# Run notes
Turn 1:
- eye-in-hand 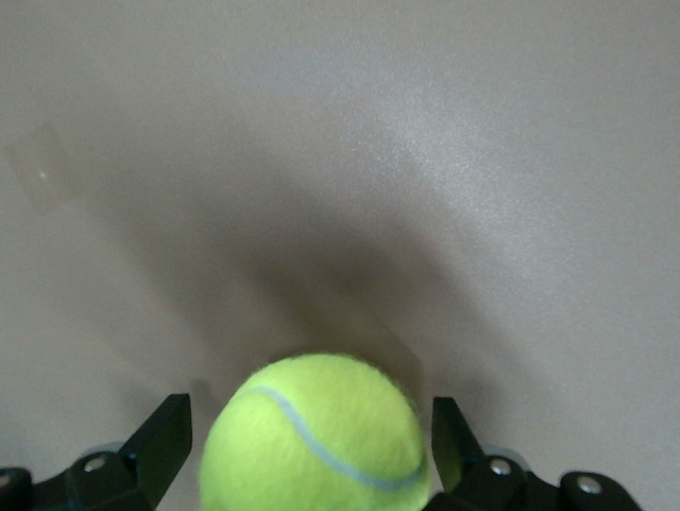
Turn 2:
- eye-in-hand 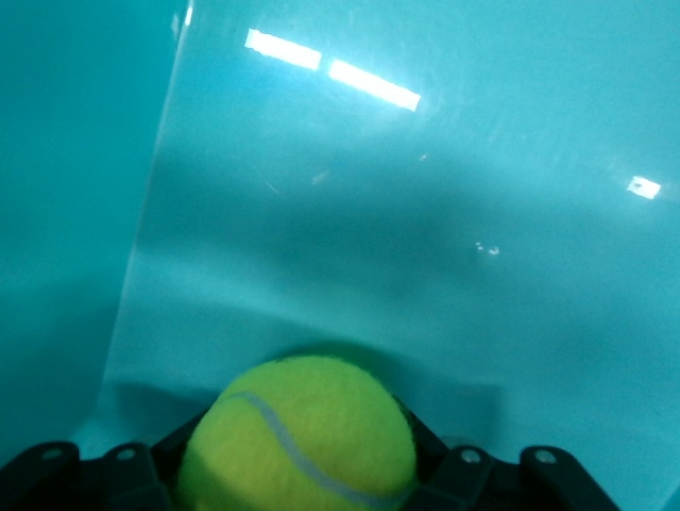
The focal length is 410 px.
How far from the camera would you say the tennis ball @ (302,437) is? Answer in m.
0.099 metres.
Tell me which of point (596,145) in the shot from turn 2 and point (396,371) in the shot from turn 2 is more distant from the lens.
Point (396,371) in the shot from turn 2.
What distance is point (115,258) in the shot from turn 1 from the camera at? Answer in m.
0.154 metres.
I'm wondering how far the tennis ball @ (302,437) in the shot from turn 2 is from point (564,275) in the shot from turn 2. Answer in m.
0.100 metres.
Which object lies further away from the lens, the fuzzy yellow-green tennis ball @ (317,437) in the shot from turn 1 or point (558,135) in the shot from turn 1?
Point (558,135) in the shot from turn 1.
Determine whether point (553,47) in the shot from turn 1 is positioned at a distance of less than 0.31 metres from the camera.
Yes.
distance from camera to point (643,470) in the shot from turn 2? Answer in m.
0.158 metres.
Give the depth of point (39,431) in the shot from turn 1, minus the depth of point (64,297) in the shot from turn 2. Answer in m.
0.053 metres.
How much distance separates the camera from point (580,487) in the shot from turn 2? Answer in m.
0.092 metres.
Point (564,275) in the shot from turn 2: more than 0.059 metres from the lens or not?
Yes.
